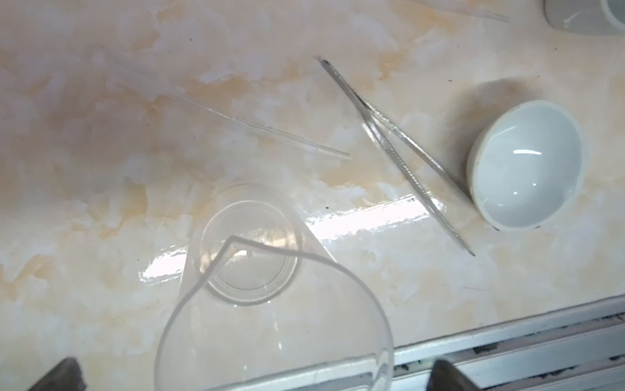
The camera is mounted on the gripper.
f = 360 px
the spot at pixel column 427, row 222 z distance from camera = 22.7 cm
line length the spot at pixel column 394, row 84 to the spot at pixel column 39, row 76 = 18.4 cm
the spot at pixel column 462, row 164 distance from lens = 22.4 cm
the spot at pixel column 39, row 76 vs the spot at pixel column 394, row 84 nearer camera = The spot at pixel column 39, row 76
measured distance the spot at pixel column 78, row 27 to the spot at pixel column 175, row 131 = 6.5 cm
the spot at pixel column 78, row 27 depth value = 15.4 cm
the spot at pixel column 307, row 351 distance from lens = 22.5 cm
